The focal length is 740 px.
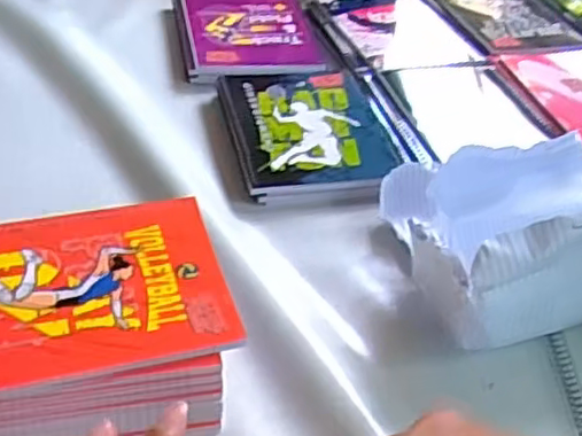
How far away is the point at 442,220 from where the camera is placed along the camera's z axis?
25.36 inches

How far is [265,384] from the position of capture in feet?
1.695

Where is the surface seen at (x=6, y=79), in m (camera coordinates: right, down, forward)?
(-0.306, -0.149, 0.798)

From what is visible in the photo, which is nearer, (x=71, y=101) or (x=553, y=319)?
(x=553, y=319)

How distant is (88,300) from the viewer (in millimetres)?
504

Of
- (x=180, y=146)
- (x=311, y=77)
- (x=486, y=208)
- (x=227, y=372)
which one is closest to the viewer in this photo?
(x=227, y=372)

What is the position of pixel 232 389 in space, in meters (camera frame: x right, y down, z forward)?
(-0.040, 0.119, 0.514)

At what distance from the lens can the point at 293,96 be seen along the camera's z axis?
795 mm

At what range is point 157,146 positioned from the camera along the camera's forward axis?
2.388ft

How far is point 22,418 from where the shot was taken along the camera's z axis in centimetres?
45.4

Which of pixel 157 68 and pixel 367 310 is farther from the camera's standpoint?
pixel 157 68

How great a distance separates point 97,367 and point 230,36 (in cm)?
52.9

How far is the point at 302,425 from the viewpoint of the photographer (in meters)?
0.497

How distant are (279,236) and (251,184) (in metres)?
0.056

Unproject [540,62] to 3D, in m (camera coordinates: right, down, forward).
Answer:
(0.306, -0.191, 0.916)

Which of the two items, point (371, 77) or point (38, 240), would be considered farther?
point (371, 77)

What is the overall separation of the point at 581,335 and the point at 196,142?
39.5cm

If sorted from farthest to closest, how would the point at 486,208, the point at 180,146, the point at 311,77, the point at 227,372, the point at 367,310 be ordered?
the point at 311,77 > the point at 180,146 > the point at 486,208 > the point at 367,310 > the point at 227,372

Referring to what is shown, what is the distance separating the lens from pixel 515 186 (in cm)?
66.8

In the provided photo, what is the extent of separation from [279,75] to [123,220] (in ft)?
1.097

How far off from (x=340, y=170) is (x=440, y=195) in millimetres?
103

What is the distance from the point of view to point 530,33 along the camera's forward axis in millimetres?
995

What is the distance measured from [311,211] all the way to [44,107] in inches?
12.17
